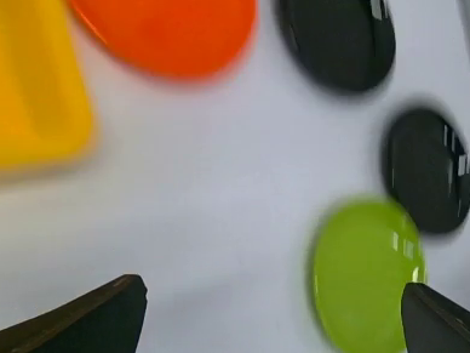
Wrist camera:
### Which is closer to the hand's fingertips, the black plate near (333, 16) or the orange plate near (170, 4)? Use a full sentence.
In the comparison of the black plate near (333, 16) and the orange plate near (170, 4), the gripper's nearest is the orange plate.

### How big is the sideways gap from the hand to the lime-green plate near (368, 255), and which way? No need to be exact. Use a full sentence.
Lining my fingers up with the lime-green plate near (368, 255) takes a sideways move of 78 millimeters right.

### So how far away from us is the lime-green plate near (368, 255) in this picture? No need to be exact. Use a full sentence.
The camera depth at the lime-green plate near (368, 255) is 444 millimeters.

